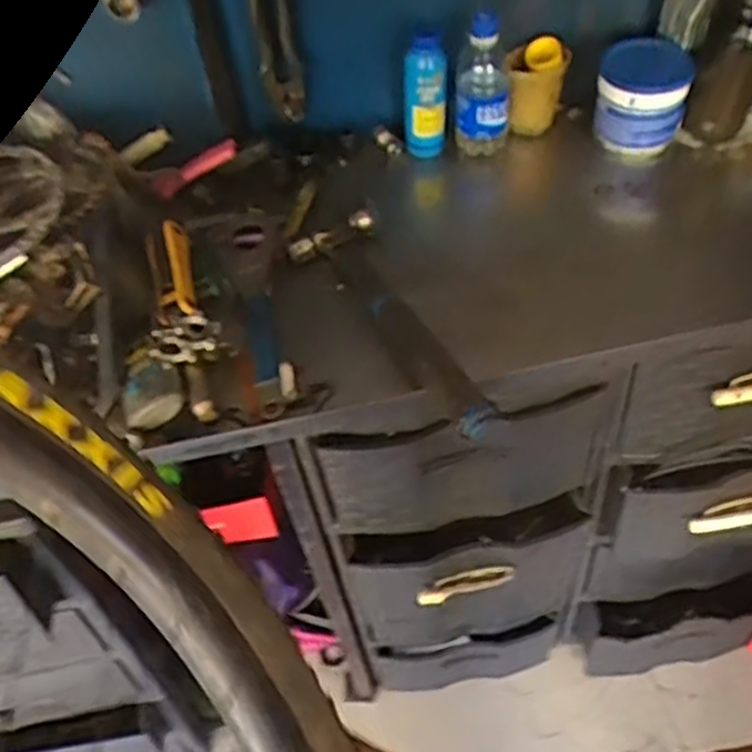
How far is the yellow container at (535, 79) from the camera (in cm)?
98.9
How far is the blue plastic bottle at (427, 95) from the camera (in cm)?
94.0
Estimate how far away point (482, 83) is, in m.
0.909
